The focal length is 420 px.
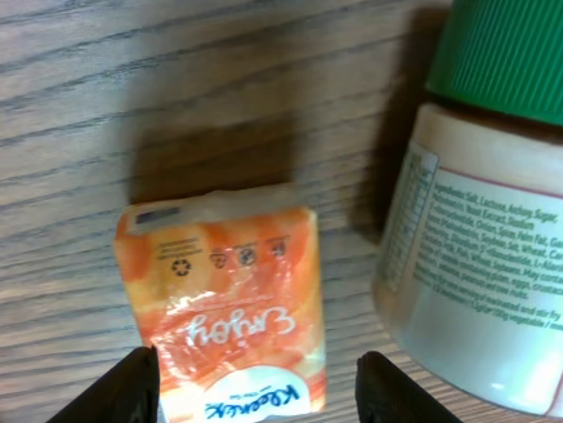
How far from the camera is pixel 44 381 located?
146 mm

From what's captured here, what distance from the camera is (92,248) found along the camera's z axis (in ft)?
0.421

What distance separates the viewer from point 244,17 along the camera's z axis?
10.9cm

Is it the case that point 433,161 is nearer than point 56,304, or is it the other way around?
point 433,161

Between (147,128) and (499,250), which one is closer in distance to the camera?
(499,250)

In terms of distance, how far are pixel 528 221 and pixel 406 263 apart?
0.096 ft

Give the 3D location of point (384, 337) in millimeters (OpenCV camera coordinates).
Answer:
(40, 49, 164)

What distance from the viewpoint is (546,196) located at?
0.080 metres

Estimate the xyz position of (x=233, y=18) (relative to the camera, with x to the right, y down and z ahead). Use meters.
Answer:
(-0.013, -0.050, 0.109)

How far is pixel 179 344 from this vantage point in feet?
0.330

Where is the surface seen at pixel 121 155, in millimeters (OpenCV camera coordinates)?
(-46, -16, 118)

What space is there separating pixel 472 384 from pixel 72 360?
0.128m

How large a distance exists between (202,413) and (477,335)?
0.071m

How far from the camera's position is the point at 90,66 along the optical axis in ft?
0.353

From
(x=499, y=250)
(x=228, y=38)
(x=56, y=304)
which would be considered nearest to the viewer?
(x=499, y=250)

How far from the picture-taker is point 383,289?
0.367 feet

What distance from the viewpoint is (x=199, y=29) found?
0.355 feet

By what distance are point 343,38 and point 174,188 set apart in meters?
0.064

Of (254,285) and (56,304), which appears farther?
(56,304)

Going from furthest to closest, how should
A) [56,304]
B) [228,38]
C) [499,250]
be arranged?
[56,304], [228,38], [499,250]

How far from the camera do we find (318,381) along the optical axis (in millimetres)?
113

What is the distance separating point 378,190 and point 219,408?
80mm
